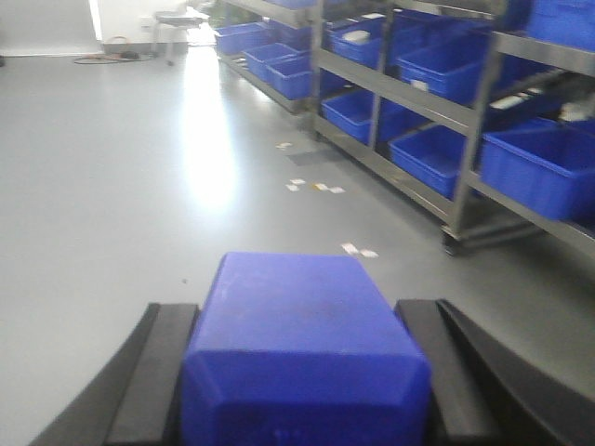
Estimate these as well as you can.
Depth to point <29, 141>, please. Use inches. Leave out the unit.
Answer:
107.2
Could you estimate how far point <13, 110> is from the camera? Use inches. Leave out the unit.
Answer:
125.5
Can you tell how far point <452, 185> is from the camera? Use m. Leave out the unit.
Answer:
1.891
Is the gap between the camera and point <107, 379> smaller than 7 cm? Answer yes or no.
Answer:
no
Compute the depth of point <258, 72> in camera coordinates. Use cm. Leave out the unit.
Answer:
331.7
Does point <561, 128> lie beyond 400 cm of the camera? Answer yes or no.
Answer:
no
